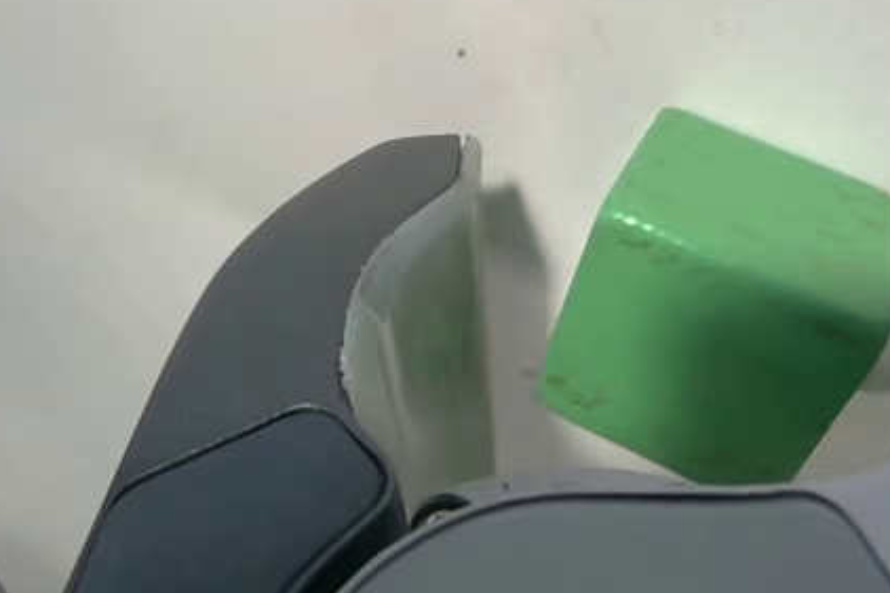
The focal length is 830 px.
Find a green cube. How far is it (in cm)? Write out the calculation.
Location: (724, 298)
Edges: (582, 252), (872, 368)
Span in pixels = √((872 − 582)² + (368 − 252)²) = 312 px
Real span ≈ 4.1 cm
Distance = focal length × real span / span in pixels = 830 × 4.1 / 312 = 10.9 cm
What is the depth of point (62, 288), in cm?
24.6
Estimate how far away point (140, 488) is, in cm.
7.0
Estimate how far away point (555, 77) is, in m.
0.148
